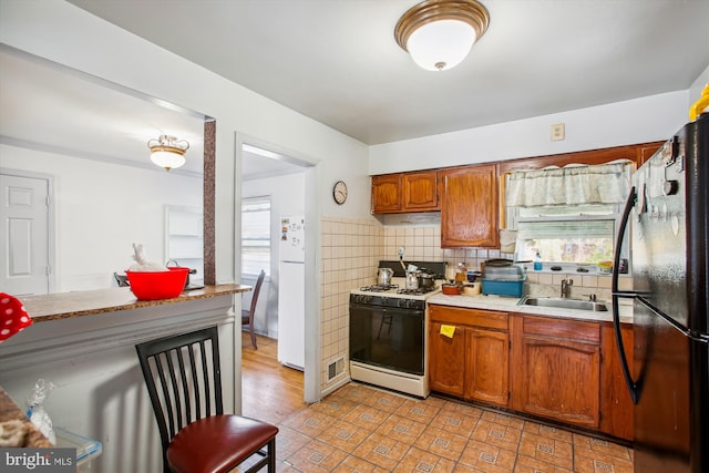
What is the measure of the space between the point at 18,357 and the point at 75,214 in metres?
3.30

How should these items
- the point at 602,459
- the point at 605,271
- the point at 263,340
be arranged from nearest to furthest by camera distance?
the point at 602,459, the point at 605,271, the point at 263,340

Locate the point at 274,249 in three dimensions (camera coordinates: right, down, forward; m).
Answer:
(-1.17, 0.19, 4.75)

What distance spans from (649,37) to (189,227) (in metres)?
5.39

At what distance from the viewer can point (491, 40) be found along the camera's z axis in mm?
1695

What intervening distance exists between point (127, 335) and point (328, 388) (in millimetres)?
1875

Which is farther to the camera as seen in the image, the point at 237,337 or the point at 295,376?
the point at 295,376

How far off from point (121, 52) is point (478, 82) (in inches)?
80.4

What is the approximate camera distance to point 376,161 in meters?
3.61

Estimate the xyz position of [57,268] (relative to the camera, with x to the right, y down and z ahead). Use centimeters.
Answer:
(-330, 36, 362)

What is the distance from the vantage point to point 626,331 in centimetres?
217

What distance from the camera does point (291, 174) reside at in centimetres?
446

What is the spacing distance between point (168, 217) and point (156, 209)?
20 cm

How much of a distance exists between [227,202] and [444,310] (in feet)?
6.43

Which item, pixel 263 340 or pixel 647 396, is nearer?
pixel 647 396

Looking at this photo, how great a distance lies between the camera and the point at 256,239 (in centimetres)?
500

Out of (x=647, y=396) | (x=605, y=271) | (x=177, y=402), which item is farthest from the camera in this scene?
(x=605, y=271)

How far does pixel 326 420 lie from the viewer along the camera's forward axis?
253 centimetres

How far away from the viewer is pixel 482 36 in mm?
1651

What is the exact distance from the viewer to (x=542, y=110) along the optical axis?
8.65ft

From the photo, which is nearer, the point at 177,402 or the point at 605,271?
the point at 177,402

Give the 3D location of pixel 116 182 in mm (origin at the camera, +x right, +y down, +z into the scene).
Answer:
(-3055, -698, 4188)

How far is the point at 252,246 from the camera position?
507 cm
